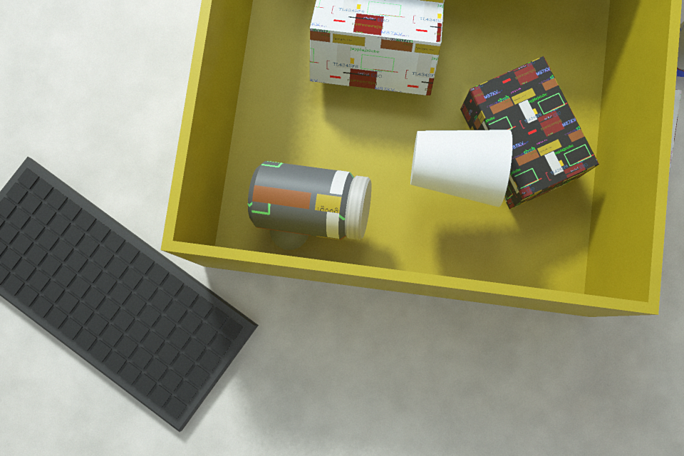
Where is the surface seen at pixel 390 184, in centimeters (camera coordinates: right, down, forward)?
(5.0, -4.6, 76.1)

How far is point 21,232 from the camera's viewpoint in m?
0.751

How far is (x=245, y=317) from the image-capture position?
0.736 meters

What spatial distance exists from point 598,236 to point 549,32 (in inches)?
8.97

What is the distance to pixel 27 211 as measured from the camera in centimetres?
75.3

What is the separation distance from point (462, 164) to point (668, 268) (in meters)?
0.272

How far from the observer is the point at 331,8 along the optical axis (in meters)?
0.702

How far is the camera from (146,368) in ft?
2.395

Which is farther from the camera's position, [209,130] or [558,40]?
[558,40]

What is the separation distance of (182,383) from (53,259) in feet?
0.604

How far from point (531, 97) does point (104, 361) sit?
0.496 metres

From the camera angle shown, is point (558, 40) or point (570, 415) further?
point (558, 40)

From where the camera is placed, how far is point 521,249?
2.459 feet

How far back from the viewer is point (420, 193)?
75.9cm

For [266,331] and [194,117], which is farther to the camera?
[266,331]

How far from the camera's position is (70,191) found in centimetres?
75.5

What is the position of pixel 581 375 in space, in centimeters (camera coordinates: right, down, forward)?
(24.2, 14.9, 73.4)
